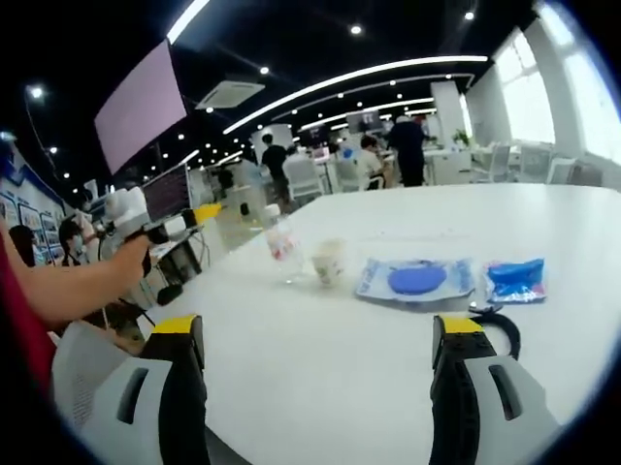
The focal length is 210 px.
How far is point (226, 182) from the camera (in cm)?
460.6
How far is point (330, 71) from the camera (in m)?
3.293
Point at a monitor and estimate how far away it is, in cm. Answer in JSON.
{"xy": [167, 193], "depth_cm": 64.9}
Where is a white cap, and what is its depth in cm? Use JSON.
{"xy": [273, 210], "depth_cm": 41.6}
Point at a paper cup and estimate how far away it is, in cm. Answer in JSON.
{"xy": [328, 262], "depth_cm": 37.4}
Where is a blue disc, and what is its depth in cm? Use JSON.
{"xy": [410, 281], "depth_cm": 32.7}
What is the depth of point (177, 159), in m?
4.173
